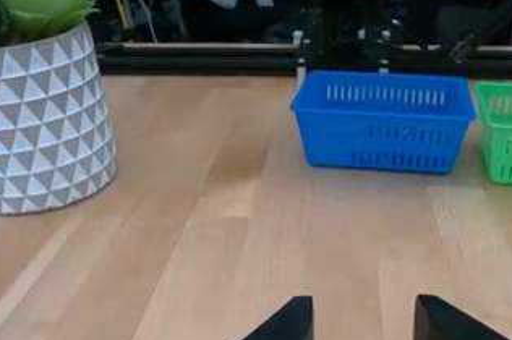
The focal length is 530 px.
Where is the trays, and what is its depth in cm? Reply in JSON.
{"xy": [381, 119], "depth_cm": 42.6}
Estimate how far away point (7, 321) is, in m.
0.310
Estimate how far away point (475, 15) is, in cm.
106.2
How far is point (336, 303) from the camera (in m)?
0.318
